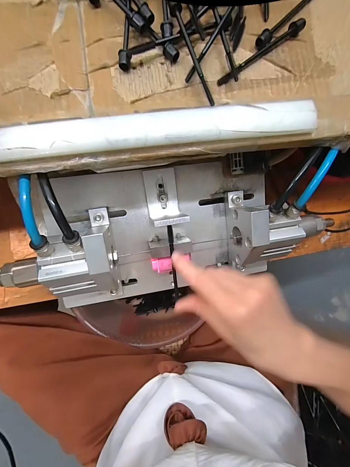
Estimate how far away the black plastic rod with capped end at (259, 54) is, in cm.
19.9
